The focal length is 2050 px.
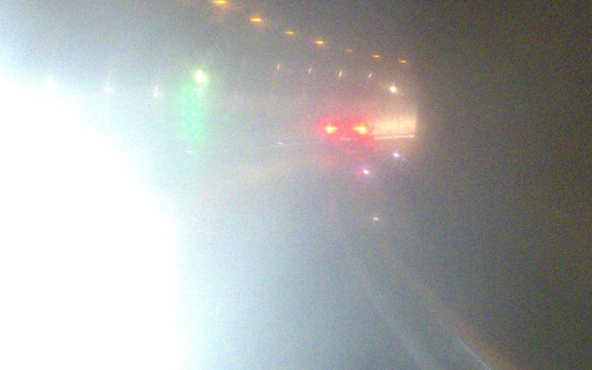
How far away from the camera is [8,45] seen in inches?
1963

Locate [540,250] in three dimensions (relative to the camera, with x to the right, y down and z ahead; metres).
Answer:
(2.37, 0.63, 20.10)

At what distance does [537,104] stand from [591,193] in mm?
4215

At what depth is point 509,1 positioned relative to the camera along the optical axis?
78.3 feet

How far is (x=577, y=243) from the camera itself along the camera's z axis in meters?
17.9

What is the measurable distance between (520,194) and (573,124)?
400cm

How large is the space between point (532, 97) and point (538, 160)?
843mm

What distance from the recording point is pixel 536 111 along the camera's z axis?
22.0m

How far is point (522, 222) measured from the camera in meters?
22.0

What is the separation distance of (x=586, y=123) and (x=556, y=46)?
91.0 inches

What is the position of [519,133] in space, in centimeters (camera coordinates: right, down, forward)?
(257, -58, 2369)

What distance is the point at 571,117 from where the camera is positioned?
19.3 metres

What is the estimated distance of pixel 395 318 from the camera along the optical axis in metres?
16.7

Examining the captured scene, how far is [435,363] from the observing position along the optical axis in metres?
13.4

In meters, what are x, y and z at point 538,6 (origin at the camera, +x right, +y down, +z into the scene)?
(2.50, -1.83, 21.30)

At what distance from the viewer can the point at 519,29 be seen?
23.8 m
